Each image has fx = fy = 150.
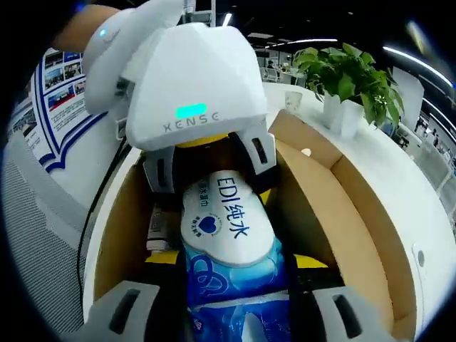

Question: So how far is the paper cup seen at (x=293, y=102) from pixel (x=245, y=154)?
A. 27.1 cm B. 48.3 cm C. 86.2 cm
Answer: B

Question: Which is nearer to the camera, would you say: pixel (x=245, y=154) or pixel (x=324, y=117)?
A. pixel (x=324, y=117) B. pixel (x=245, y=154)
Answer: B

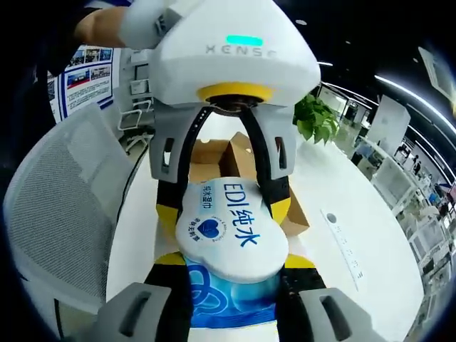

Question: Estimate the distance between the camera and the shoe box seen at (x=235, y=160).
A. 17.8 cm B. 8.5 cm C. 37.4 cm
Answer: C

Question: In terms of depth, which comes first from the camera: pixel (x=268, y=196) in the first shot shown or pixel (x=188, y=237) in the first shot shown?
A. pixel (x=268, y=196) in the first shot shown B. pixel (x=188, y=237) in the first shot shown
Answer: B

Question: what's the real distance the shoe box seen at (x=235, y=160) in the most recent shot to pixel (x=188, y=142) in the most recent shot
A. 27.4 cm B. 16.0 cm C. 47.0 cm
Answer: A

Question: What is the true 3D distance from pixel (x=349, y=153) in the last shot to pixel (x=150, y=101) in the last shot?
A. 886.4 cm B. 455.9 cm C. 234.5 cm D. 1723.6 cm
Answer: B

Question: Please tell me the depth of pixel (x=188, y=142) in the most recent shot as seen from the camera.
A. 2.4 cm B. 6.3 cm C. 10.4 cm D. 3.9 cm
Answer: C

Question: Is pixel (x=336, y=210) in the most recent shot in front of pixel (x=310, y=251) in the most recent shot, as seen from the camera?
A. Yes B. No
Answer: B

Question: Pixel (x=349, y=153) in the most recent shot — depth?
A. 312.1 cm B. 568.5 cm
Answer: A

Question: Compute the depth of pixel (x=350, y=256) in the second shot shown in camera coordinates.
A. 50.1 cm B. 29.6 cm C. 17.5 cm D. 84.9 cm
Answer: B

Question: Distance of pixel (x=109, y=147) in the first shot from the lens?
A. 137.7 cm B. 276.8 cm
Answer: A

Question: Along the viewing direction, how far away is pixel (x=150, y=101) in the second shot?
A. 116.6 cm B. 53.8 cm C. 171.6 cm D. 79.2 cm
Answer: C

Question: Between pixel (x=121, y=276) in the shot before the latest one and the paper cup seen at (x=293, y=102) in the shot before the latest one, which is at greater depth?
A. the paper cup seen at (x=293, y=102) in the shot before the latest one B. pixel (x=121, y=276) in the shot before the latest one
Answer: A

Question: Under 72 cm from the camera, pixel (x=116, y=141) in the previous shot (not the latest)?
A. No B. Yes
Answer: A

